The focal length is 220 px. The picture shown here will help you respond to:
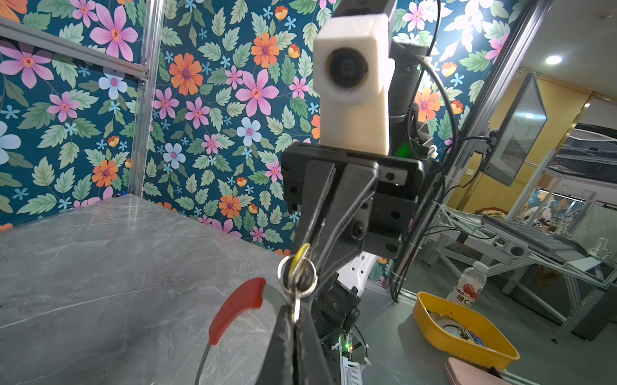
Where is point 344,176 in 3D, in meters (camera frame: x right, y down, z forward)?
(0.030, -0.011, 0.134)

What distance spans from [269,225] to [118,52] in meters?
0.660

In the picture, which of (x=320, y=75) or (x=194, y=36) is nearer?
(x=320, y=75)

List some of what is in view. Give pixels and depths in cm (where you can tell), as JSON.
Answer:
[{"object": "bottle", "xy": [468, 283], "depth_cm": 72.6}, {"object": "yellow tray", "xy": [463, 332]}]

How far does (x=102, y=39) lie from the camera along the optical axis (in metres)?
0.566

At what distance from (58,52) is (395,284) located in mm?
1062

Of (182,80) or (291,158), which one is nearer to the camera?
(291,158)

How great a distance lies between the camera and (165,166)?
801mm

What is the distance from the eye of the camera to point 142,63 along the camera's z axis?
68.7 centimetres

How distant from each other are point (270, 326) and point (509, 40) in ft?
2.928

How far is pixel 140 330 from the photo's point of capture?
39.1 centimetres

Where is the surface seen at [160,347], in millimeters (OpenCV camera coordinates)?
(-236, 250, 377)

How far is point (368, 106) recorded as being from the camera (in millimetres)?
131

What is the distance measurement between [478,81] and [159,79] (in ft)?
3.192

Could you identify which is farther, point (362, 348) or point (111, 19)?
point (111, 19)

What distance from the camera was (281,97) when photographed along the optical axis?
68.0 cm

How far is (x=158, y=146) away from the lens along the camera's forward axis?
785 millimetres

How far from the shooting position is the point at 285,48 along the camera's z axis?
25.29 inches
